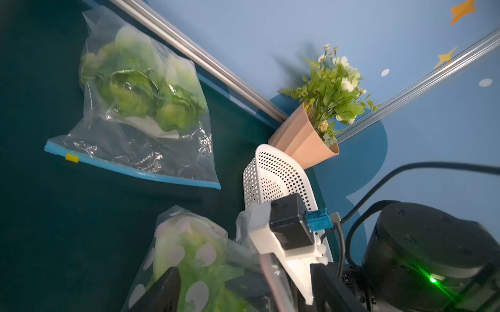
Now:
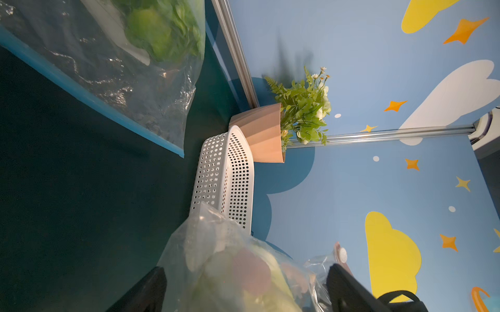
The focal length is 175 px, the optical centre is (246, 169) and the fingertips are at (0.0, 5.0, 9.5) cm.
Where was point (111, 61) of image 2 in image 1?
[145, 146]
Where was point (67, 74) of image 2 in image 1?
[124, 164]
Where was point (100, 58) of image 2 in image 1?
[140, 147]
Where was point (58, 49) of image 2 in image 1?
[119, 154]
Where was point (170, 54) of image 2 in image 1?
[189, 122]
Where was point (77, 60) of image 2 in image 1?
[128, 155]
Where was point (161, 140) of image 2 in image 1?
[196, 182]
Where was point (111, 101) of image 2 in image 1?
[153, 169]
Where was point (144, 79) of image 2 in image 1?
[171, 147]
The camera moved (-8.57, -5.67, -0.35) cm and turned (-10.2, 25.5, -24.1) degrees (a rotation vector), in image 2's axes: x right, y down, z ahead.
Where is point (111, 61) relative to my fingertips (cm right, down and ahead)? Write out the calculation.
Same point in image 1: (145, 146)
Lens distortion: small
Corrected for the turn = (145, 146) rotated by (10.2, -25.5, 24.1) degrees = (21, 5)
Disparity in x = 21 - 111 = -90 px
Pixels from centre = 21 - 246 = -225 px
Depth = (focal length · move right - pixels from centre · move ahead) / disparity = (175 · (-8.57) - (-225) · (-0.35)) / (-90) = (-1499.75 - 78.75) / (-90) = -1578.5 / (-90) = 17.5 cm
Right of the camera ≈ -13.5 cm
Down from the camera ≈ -10.2 cm
From the fingertips = (right, down, depth) - fingertips = (-13.5, -10.2, 17.5) - (0.0, 5.0, 9.5) = (-13.5, -15.2, 8.0) cm
Would the fingertips close on that exact spot? no
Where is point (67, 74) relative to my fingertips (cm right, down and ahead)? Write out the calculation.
Same point in image 1: (124, 164)
Lens distortion: small
Corrected for the turn = (124, 164) rotated by (10.2, -25.5, 24.1) degrees = (-41, 7)
Disparity in x = -41 - 67 = -108 px
Pixels from centre = -41 - 246 = -287 px
Depth = (focal length · move right - pixels from centre · move ahead) / disparity = (175 · (-8.57) - (-287) · (-0.35)) / (-108) = (-1499.75 - 100.45) / (-108) = -1600.2 / (-108) = 14.8 cm
Right of the camera ≈ -15.1 cm
Down from the camera ≈ -7.6 cm
From the fingertips = (right, down, depth) - fingertips = (-15.1, -7.6, 14.8) - (0.0, 5.0, 9.5) = (-15.1, -12.6, 5.3) cm
Would the fingertips close on that exact spot? no
